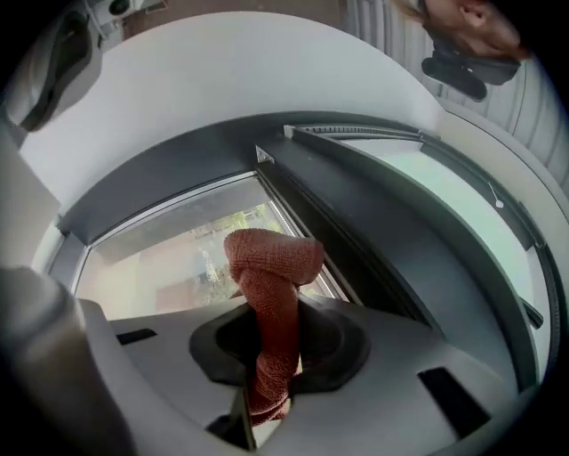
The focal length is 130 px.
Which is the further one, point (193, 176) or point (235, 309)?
point (193, 176)

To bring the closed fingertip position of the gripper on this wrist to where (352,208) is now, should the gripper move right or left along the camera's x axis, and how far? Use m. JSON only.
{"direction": "right", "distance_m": 0.065}

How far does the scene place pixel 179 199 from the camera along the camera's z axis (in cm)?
26.6

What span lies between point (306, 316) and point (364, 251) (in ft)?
0.20

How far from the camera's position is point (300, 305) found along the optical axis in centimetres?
8.1

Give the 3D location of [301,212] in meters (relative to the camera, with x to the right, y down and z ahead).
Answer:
(0.026, -0.017, 0.175)

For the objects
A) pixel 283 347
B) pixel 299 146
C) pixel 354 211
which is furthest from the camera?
pixel 299 146

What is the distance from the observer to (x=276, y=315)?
0.07 metres

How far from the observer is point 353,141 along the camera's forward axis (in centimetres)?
30.2

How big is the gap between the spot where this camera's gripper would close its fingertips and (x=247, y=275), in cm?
3.4

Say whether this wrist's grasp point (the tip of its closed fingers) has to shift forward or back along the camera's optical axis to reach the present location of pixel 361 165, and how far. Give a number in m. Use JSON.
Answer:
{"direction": "forward", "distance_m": 0.027}

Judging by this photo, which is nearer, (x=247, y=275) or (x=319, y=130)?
(x=247, y=275)

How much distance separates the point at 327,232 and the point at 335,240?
0.55 inches

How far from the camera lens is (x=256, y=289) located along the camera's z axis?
0.08 meters

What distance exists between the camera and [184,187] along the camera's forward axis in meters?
0.26

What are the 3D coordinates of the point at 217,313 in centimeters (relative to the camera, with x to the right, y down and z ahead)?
(-3.5, 4.8, 6.2)

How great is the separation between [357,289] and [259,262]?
3.65 inches

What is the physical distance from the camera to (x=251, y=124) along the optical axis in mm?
235

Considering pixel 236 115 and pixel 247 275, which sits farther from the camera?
pixel 236 115

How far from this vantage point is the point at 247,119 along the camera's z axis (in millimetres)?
227

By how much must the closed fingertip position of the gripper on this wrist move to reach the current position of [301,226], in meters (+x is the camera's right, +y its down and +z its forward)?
(0.033, -0.051, 0.067)

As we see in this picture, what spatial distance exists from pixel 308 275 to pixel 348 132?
37.3 cm

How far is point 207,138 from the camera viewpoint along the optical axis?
0.717ft

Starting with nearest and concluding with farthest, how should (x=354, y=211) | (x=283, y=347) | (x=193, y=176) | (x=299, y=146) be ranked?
(x=283, y=347) → (x=354, y=211) → (x=299, y=146) → (x=193, y=176)

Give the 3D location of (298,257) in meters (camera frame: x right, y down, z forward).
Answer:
(0.010, 0.020, 0.079)

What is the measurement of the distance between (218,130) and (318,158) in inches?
8.07

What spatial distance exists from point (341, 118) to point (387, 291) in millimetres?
416
